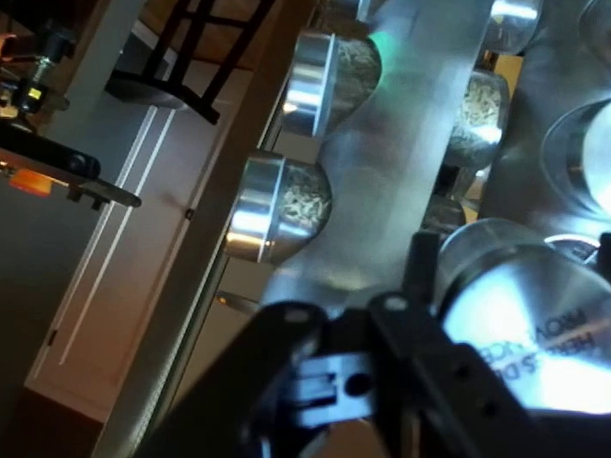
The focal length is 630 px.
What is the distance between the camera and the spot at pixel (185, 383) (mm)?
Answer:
853 mm from the camera.
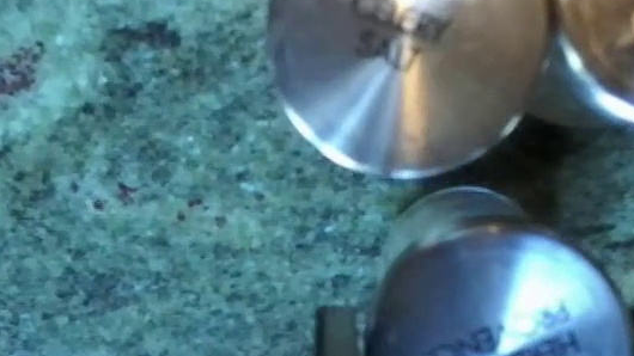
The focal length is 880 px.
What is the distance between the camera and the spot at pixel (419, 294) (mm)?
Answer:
153 mm from the camera.
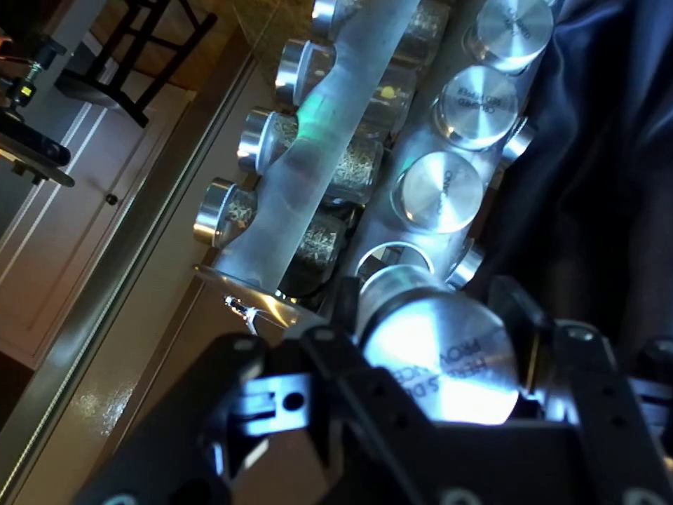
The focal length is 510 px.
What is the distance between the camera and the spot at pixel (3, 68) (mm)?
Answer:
699 mm from the camera.
